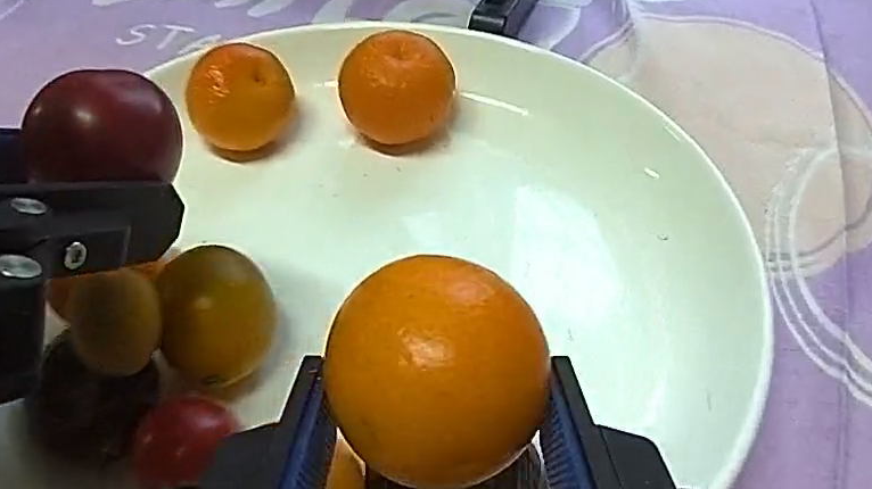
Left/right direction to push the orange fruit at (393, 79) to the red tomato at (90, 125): left.
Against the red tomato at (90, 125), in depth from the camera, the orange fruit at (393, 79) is farther.
